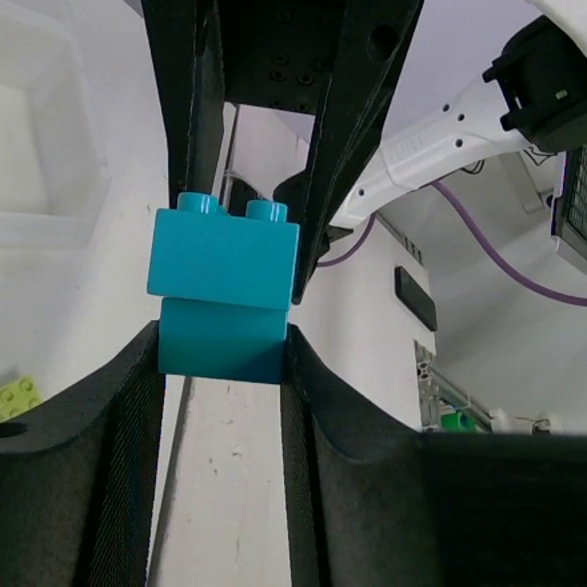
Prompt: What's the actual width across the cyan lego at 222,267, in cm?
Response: 3.1 centimetres

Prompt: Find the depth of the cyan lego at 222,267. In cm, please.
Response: 11.4 centimetres

